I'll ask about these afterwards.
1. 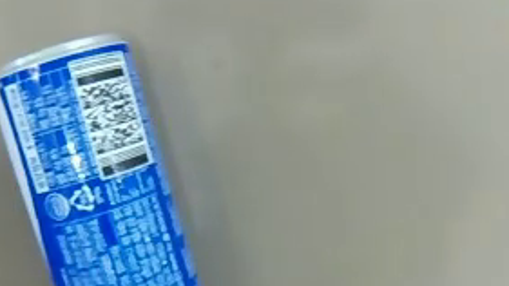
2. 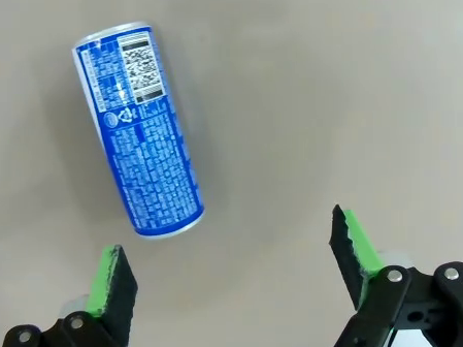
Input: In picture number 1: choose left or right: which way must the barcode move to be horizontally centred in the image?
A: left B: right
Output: B
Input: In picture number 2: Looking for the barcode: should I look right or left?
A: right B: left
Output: B
